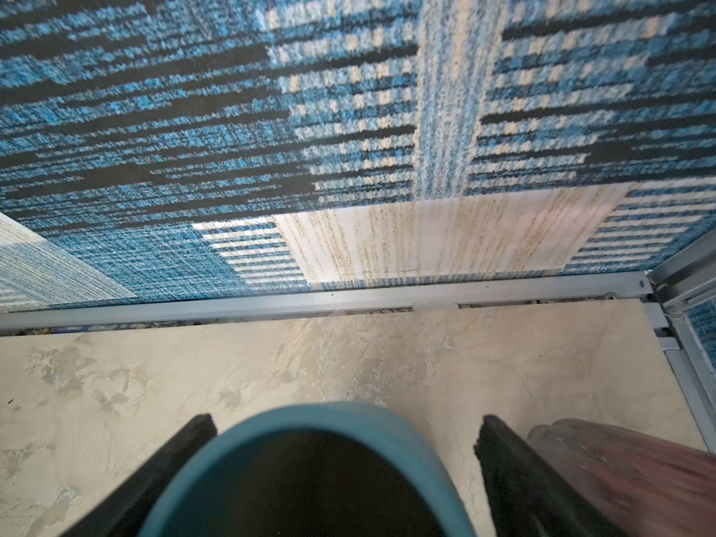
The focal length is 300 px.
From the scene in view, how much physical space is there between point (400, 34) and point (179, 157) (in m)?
0.145

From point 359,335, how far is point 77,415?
0.958 ft

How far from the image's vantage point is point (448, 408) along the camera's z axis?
257 mm

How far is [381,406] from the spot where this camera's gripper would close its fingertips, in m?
0.181

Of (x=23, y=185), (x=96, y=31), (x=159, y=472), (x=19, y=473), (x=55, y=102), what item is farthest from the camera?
(x=19, y=473)

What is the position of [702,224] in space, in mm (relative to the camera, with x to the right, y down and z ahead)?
(264, -32, 241)

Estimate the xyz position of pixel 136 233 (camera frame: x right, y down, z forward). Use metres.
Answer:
(-0.191, -0.028, 0.252)

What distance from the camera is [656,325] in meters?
0.277

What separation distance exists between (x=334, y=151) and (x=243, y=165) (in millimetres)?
60

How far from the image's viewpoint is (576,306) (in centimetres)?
27.5

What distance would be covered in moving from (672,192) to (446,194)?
0.150 meters

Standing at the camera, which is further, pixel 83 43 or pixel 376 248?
pixel 376 248

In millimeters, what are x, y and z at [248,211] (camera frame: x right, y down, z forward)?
(-85, -41, 230)

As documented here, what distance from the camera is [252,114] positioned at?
16.1 centimetres

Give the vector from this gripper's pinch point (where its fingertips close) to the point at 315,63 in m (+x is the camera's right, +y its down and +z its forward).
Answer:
(-0.016, -0.139, 0.045)

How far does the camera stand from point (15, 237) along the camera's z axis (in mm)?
254

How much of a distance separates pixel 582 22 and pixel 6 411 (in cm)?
54.7

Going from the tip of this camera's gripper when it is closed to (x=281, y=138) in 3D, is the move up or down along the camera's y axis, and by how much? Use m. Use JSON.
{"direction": "up", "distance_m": 0.121}

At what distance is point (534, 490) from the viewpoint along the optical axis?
0.070 metres

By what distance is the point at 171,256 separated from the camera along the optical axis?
0.926ft

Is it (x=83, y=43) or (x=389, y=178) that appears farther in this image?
(x=389, y=178)

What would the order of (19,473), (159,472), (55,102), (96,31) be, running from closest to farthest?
(159,472), (96,31), (55,102), (19,473)

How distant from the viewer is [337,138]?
175 mm

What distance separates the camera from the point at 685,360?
26.6 centimetres

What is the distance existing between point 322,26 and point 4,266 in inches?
15.54

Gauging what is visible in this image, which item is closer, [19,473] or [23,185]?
[23,185]

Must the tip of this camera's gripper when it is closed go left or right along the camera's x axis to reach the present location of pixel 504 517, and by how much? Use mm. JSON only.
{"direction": "right", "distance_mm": 44}
